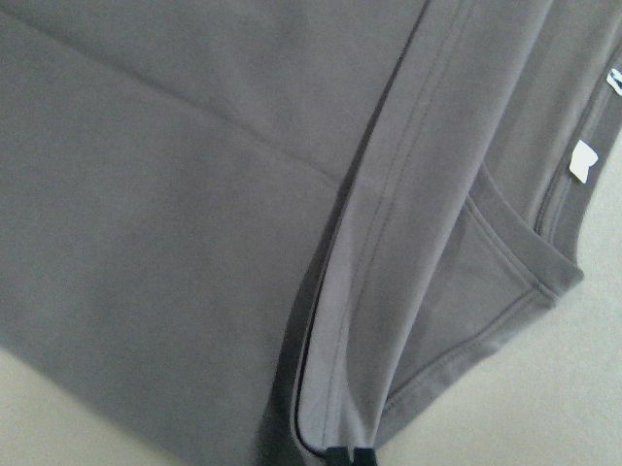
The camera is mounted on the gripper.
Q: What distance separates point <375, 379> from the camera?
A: 18.6 cm.
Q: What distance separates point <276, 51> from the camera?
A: 20.3 cm.
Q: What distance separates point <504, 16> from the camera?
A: 23.0 cm.
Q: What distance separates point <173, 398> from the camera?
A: 17.6 cm.
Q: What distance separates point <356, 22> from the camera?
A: 21.3 cm.
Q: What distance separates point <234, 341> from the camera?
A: 18.3 cm.
